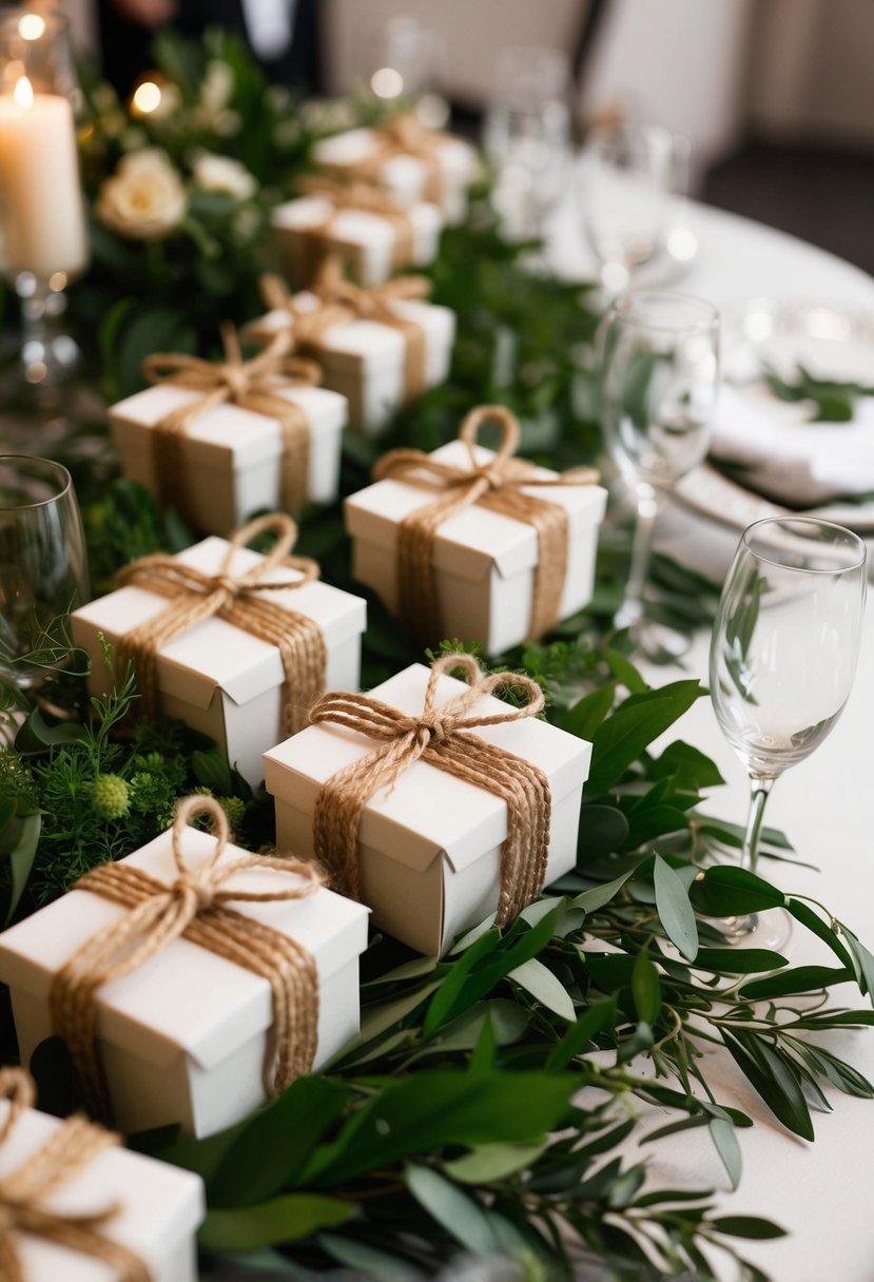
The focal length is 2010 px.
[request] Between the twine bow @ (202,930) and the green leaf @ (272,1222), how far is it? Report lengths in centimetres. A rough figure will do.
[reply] 8 centimetres
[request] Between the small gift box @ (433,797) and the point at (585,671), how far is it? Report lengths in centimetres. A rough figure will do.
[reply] 14 centimetres
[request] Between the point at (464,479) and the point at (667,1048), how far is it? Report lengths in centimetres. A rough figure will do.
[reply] 22 centimetres
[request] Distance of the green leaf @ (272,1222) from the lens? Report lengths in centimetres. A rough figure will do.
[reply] 48 centimetres
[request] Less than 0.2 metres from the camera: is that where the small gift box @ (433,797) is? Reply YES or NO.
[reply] NO
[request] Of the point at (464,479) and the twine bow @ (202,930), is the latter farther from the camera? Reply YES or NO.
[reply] NO
